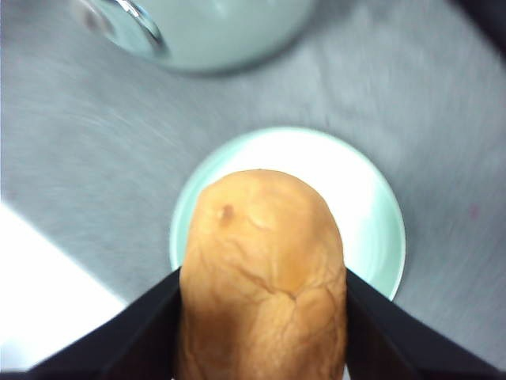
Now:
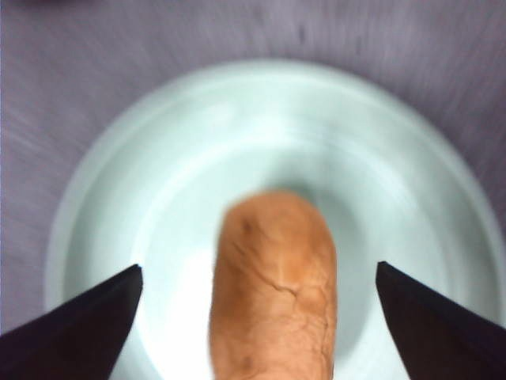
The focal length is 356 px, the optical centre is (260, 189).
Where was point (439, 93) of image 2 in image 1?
[388, 159]
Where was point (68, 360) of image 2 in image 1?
on the gripper
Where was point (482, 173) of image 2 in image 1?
[402, 201]
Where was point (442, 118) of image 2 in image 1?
[387, 171]
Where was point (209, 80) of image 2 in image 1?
[282, 129]
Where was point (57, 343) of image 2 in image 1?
on the gripper
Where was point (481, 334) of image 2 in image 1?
on the gripper
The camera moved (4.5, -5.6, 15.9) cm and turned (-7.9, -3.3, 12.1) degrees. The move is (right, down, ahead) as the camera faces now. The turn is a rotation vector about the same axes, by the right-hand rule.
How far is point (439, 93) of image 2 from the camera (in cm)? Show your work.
In image 1: (388, 159)
Lens distortion: small
Without the rotation = (388, 159) rotated by (7.9, 3.3, -12.1) degrees = (400, 78)
Disparity in x = 400 - 439 = -39 px
Pixels from centre = 400 - 260 = 140 px
Depth = (focal length * move right - pixels from centre * move ahead) / disparity = (356 * 4.5 - 140 * 15.9) / (-39) = (1602 - 2226) / (-39) = -624 / (-39) = 16.0 cm
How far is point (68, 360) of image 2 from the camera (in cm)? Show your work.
In image 1: it moves with the camera, so can't triangulate
Depth by eye: about 8.2 cm
